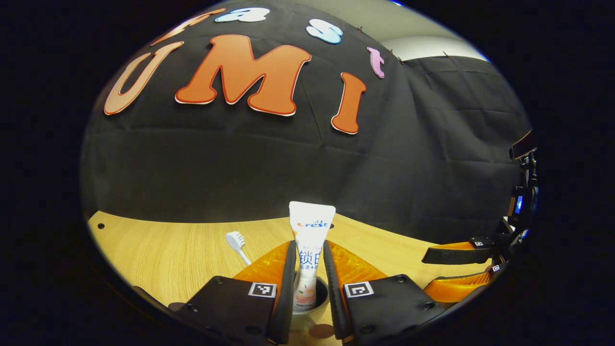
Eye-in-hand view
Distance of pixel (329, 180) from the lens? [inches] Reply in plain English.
The estimated depth of pixel (329, 180) from the camera is 25.1 inches.
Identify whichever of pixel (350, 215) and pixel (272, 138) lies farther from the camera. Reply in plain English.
Between pixel (350, 215) and pixel (272, 138), the greater distance from the camera belongs to pixel (350, 215).
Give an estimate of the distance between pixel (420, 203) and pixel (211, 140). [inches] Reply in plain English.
The estimated distance from pixel (211, 140) to pixel (420, 203) is 40.2 inches.
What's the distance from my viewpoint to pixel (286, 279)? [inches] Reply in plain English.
Seen from the camera, pixel (286, 279) lies at a depth of 3.0 inches.
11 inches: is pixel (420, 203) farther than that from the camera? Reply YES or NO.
YES.
